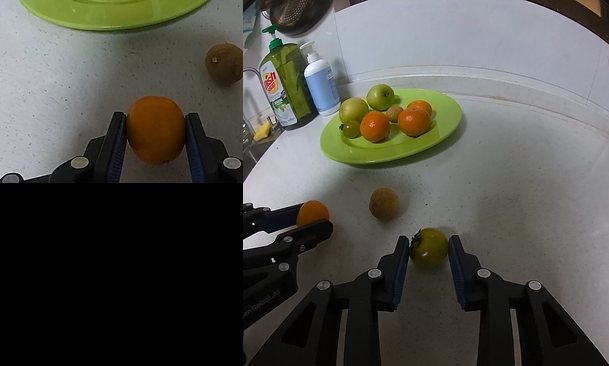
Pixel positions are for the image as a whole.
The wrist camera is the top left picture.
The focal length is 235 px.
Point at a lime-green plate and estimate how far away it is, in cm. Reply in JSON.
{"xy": [120, 20], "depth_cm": 16.8}
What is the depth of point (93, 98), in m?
0.15
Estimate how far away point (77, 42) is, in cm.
17.8
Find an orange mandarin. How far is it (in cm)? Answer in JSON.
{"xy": [156, 129], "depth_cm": 10.3}
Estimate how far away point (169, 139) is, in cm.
10.2
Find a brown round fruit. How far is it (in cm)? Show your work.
Pixel: (225, 65)
Edges: (218, 44), (234, 83)
Span in pixels = √((234 - 218)² + (83 - 44)²) = 42 px
Physical span ≈ 2.8 cm
Depth = focal length · physical span / span in pixels = 235 · 2.8 / 42 = 15.7 cm
